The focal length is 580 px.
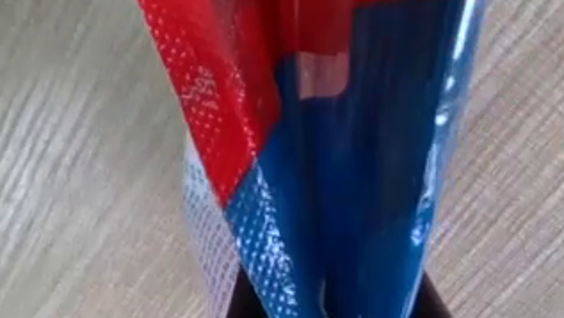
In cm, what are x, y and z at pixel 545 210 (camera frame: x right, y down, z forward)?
(9.5, 1.9, 21.1)

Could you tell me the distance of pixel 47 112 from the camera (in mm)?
201

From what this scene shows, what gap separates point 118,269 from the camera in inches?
8.56

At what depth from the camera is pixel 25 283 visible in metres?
0.220

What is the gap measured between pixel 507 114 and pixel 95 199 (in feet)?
0.484

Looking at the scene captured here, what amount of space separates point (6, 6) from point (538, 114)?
18.0cm

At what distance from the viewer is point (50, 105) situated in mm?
200

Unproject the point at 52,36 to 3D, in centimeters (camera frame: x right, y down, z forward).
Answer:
(-7.5, -4.0, 19.3)

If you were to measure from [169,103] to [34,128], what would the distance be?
4.9 centimetres

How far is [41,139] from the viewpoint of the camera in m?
0.203

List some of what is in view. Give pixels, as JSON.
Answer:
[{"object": "pouch", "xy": [310, 162]}]

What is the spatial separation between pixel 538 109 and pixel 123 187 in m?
0.146

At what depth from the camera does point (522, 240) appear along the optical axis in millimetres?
214

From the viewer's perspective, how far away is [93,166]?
0.206 metres

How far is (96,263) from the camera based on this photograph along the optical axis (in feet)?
0.712
